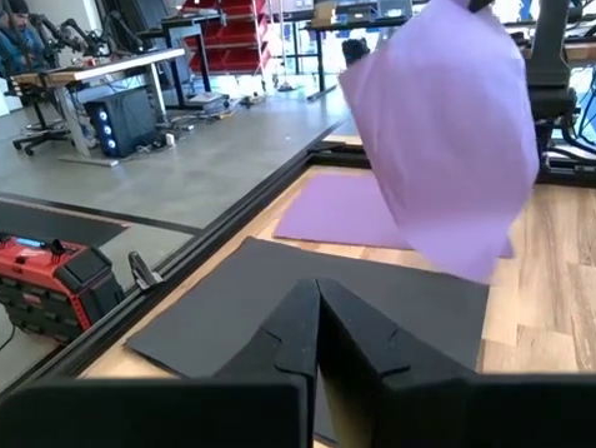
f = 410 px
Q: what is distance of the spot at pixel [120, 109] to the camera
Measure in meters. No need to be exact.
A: 3.26 meters
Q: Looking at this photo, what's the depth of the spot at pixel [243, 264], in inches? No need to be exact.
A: 20 inches
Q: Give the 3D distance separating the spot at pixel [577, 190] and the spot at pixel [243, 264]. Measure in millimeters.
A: 490 millimeters
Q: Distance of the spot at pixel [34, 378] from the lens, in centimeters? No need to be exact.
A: 35 centimeters
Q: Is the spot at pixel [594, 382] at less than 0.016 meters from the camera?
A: No
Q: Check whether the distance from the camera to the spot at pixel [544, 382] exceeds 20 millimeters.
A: Yes
